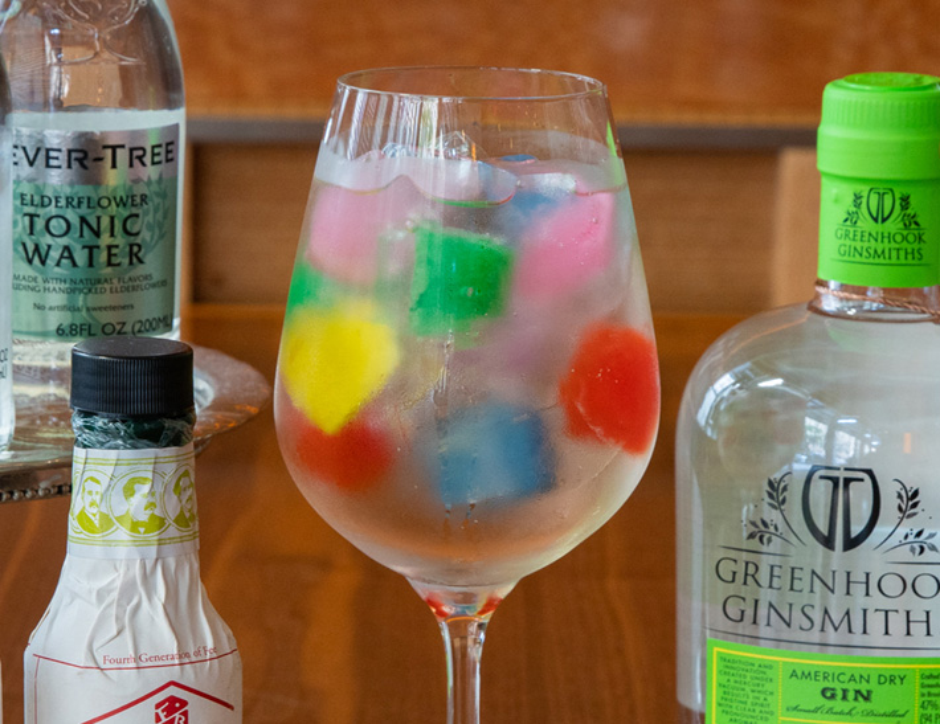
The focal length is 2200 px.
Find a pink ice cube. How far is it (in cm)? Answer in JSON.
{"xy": [358, 228], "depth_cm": 50.7}
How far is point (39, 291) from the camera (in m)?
0.676
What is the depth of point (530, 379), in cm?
49.8
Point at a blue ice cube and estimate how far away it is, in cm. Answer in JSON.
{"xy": [493, 454], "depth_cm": 49.6}
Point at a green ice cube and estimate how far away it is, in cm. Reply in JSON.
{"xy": [457, 279], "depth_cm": 49.6}
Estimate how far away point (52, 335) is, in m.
0.679
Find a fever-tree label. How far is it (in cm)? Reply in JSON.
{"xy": [94, 230], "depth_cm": 66.8}
